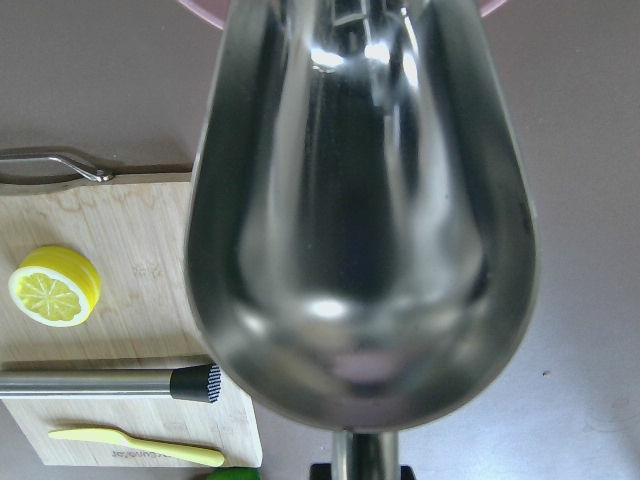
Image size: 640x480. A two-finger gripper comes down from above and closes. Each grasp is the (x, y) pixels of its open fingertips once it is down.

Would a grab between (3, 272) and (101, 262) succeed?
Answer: Yes

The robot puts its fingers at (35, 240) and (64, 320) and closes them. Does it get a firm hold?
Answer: Yes

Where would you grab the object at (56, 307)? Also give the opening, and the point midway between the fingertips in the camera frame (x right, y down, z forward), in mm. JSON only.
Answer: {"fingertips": [[9, 251], [107, 312]], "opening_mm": 81, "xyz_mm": [-198, 34, 350]}

